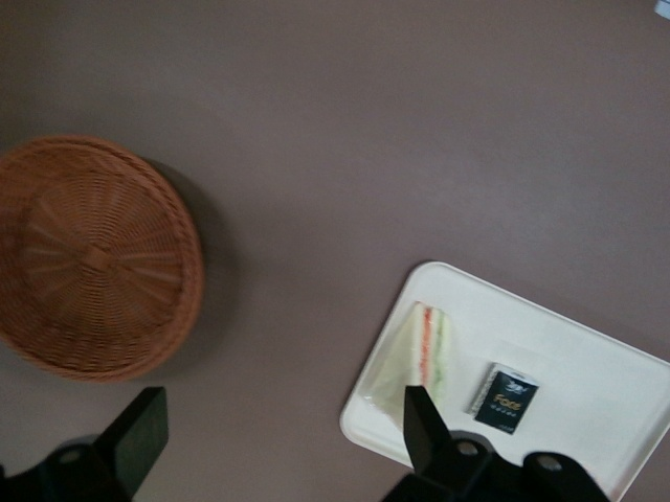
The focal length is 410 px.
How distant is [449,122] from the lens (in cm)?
46.9

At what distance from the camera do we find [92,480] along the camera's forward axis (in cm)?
9.1

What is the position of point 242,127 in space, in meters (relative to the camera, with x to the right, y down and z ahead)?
(-0.114, -0.155, 0.484)

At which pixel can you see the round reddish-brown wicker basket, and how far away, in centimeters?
(94, 257), 51.3 centimeters

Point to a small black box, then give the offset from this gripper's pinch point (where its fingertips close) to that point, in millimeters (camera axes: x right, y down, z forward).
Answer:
(506, 396), offset (212, 114, 316)

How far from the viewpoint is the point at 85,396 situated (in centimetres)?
55.8

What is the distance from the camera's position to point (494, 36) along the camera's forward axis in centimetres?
45.0

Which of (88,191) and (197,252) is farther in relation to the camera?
(88,191)

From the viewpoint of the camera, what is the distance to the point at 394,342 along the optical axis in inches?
20.18

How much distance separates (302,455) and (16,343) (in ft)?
1.275

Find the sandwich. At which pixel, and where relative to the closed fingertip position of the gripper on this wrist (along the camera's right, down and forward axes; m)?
(419,357), offset (0.115, 0.075, 0.349)

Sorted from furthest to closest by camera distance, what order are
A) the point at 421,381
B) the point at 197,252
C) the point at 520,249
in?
1. the point at 421,381
2. the point at 520,249
3. the point at 197,252

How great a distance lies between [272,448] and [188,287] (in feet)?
0.844

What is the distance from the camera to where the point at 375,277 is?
0.504 meters

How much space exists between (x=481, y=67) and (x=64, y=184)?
518 millimetres

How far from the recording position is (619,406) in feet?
1.659

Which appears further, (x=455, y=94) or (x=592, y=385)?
(x=592, y=385)

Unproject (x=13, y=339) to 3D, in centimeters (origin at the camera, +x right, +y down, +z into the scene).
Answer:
(-40.1, 10.3, 49.9)

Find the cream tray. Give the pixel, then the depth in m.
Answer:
(597,361), 0.498 m

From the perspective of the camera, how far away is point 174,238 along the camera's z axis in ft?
1.622

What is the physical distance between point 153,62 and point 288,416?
0.476 meters
